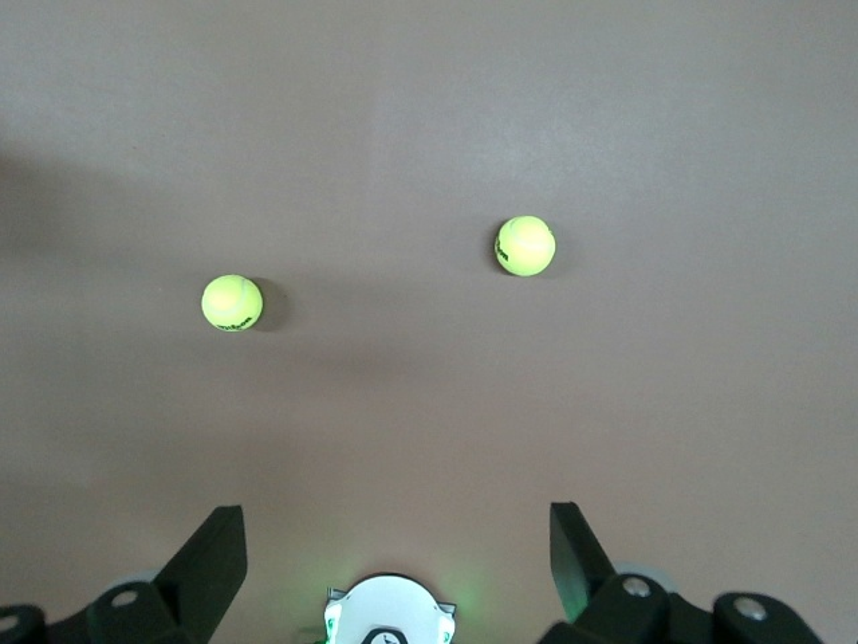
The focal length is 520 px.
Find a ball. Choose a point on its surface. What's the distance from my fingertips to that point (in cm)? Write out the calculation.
Where the fingertips would meet: at (398, 513), depth ≈ 16.4 cm
Ball: at (526, 247), depth ≈ 57.8 cm
Forward = object depth - fingertip depth = 57.8 - 16.4 = 41.4 cm
Right of the fingertips ≈ 11.5 cm
Down from the fingertips ≈ -14.5 cm
Total distance = sqrt(forward^2 + right^2 + down^2) = sqrt(41.4^2 + 11.5^2 + (-14.5)^2) = 45.3 cm
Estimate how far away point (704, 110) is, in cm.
59.1
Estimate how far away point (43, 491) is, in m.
0.728
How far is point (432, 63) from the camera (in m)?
0.586
